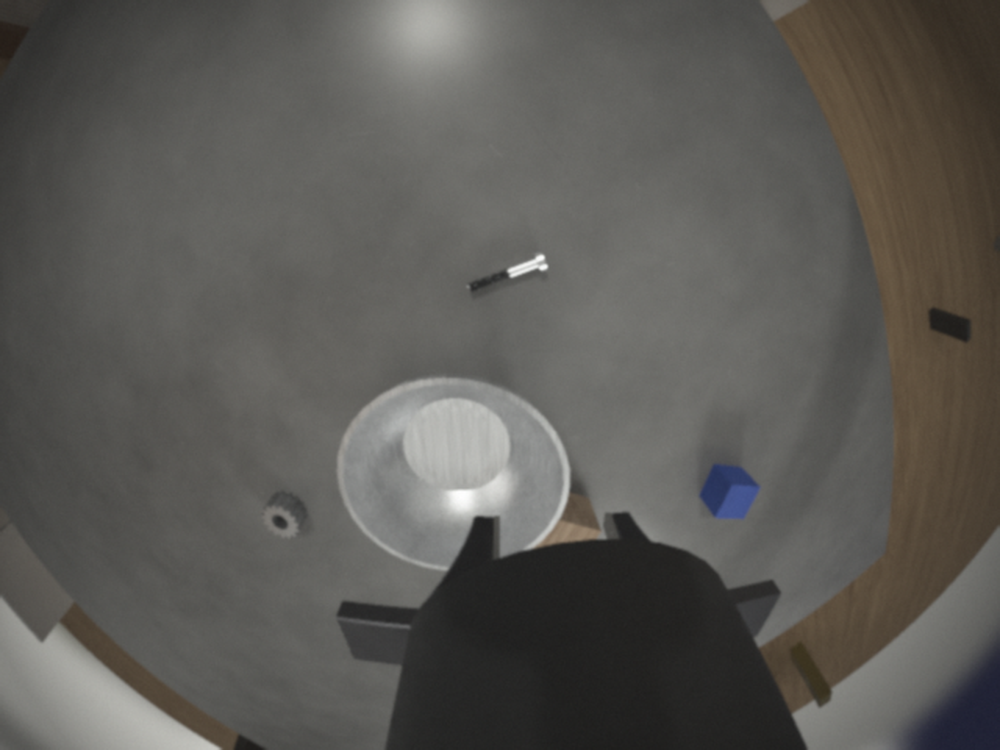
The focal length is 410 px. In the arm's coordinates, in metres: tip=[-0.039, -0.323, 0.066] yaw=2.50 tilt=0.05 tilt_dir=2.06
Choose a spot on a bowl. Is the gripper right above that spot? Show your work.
Bowl: pixel (452, 467)
Where the gripper would land: (527, 410)
Error right in the picture ≈ -0.041 m
Error up in the picture ≈ -0.049 m
Picture right, in the arm's axes = (cos(yaw), sin(yaw)) = (cos(2.50), sin(2.50)) = (-0.801, 0.598)
Picture up, in the arm's axes = (-sin(yaw), cos(yaw)) = (-0.598, -0.801)
Move = error right × picture right + error up × picture up = -0.041 × (-0.801, 0.598) + (-0.049) × (-0.598, -0.801) = (0.062, 0.015) m
Target = tip + move = (-0.039, -0.323) + (0.062, 0.015) = (0.023, -0.308) m
Distance to move = √(0.062² + 0.015²) = 0.064 m
Lined up (within 0.02 m)? 0.064 ≥ 0.02, so no
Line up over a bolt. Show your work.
Bolt: pixel (513, 271)
Where the gripper would land: (527, 410)
Error right in the picture ≈ -0.006 m
Error up in the picture ≈ 0.064 m
Picture right, in the arm's axes = (cos(yaw), sin(yaw)) = (cos(2.50), sin(2.50)) = (-0.801, 0.598)
Picture up, in the arm's axes = (-sin(yaw), cos(yaw)) = (-0.598, -0.801)
Move = error right × picture right + error up × picture up = -0.006 × (-0.801, 0.598) + 0.064 × (-0.598, -0.801) = (-0.033, -0.055) m
Target = tip + move = (-0.039, -0.323) + (-0.033, -0.055) = (-0.072, -0.378) m
Distance to move = √((-0.033)² + (-0.055)²) = 0.064 m
Already lined up (within 0.02 m)? 0.064 ≥ 0.02, so no
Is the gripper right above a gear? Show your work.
Gear: pixel (288, 510)
Where the gripper would land: (527, 410)
Error right in the picture ≈ -0.150 m
Error up in the picture ≈ -0.077 m
Picture right, in the arm's axes = (cos(yaw), sin(yaw)) = (cos(2.50), sin(2.50)) = (-0.801, 0.598)
Picture up, in the arm's axes = (-sin(yaw), cos(yaw)) = (-0.598, -0.801)
Move = error right × picture right + error up × picture up = -0.150 × (-0.801, 0.598) + (-0.077) × (-0.598, -0.801) = (0.166, -0.028) m
Target = tip + move = (-0.039, -0.323) + (0.166, -0.028) = (0.127, -0.351) m
Distance to move = √(0.166² + (-0.028)²) = 0.168 m
Lined up (within 0.02 m)? 0.168 ≥ 0.02, so no
